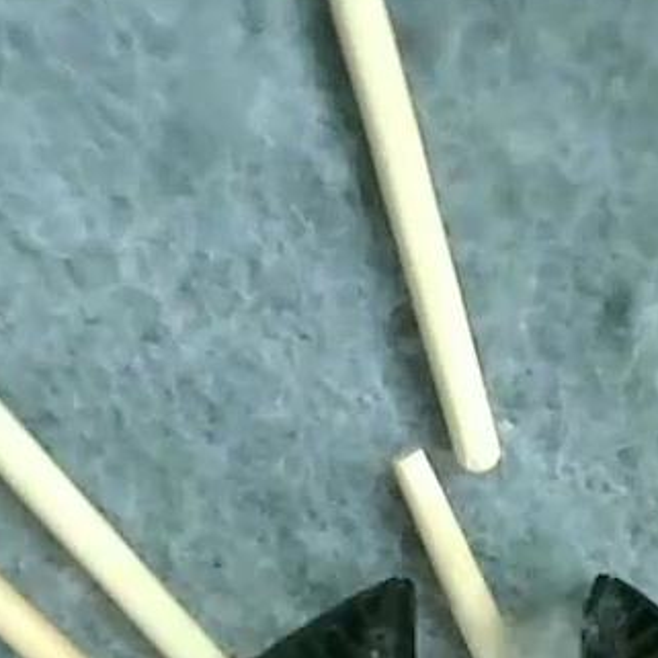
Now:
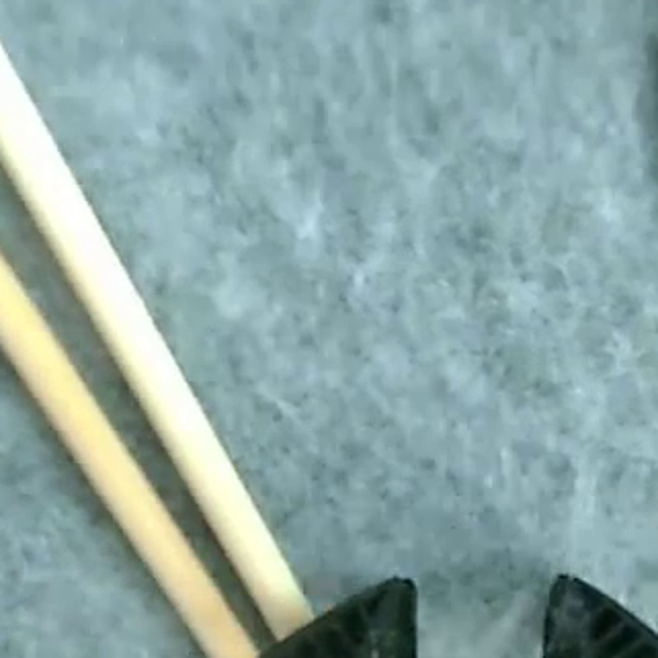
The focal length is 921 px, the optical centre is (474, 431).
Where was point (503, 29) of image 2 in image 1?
[256, 333]
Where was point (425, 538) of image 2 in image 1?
out of view
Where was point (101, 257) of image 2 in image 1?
out of view
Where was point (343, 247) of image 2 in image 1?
[155, 522]
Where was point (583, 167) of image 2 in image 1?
[349, 431]
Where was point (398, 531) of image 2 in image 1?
out of view
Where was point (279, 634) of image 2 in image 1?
out of view
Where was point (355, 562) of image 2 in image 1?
out of view
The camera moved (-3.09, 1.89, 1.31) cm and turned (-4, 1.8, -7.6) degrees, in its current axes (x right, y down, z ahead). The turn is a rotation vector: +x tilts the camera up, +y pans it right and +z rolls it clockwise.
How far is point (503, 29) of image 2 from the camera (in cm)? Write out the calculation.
Match in image 1: (256, 333)
Lens distortion: small
With the camera's turn undone = (256, 333) rotated by (4, -1.8, 7.6) degrees = (242, 236)
Disparity in x = 242 - 503 = -261 px
Pixels from centre = 242 - 474 = -232 px
Depth = (focal length * move right - pixels from centre * move ahead) / disparity = (921 * (-3.09) - (-232) * 1.31) / (-261) = (-2845.89 - (-303.92)) / (-261) = -2541.97 / (-261) = 9.7 cm
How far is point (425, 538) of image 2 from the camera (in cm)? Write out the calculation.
Match in image 1: out of view, so can't triangulate
Depth by eye ~ 12.1 cm
